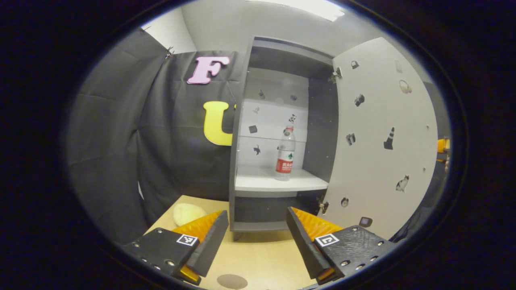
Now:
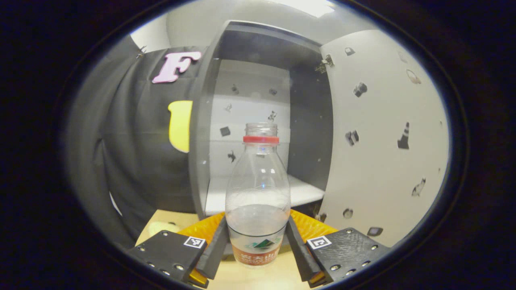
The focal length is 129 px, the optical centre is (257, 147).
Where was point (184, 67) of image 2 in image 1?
[215, 70]
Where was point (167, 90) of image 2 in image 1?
[200, 91]
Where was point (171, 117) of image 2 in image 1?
[207, 114]
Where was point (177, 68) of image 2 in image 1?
[209, 71]
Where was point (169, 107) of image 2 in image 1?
[204, 105]
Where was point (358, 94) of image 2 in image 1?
[357, 104]
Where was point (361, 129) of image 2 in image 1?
[357, 133]
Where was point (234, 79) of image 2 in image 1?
[260, 85]
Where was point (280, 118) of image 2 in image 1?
[299, 120]
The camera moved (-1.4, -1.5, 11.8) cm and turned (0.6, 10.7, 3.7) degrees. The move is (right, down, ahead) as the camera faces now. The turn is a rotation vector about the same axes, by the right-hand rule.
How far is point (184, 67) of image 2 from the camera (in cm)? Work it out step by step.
Same point in image 1: (215, 70)
Lens distortion: too large to triangulate
Estimated depth ≈ 63.3 cm
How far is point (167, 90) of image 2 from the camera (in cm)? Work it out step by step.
Same point in image 1: (200, 91)
Lens distortion: too large to triangulate
Estimated depth ≈ 57.5 cm
